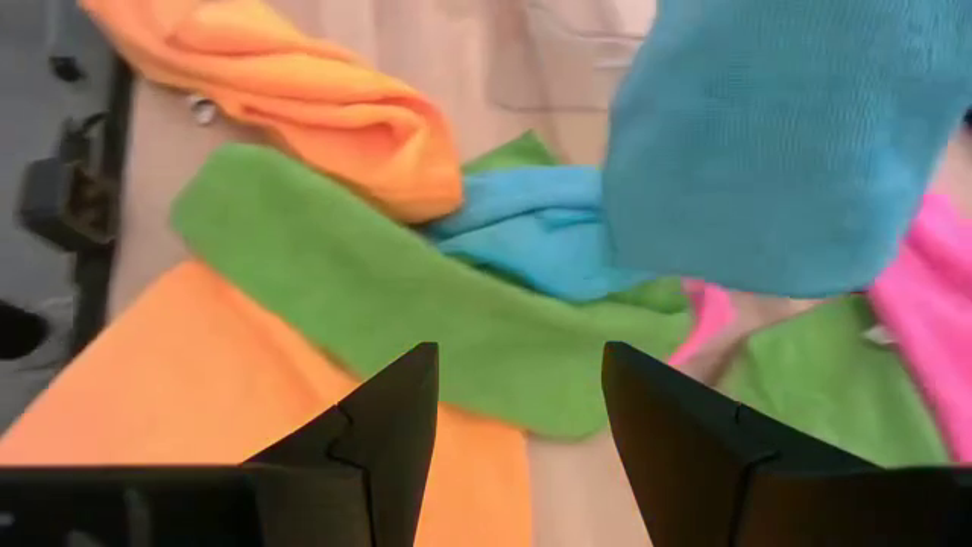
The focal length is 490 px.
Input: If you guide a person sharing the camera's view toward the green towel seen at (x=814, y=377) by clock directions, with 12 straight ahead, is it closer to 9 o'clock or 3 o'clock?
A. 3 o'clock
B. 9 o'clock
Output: A.
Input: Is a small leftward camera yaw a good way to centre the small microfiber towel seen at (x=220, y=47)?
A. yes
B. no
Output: A.
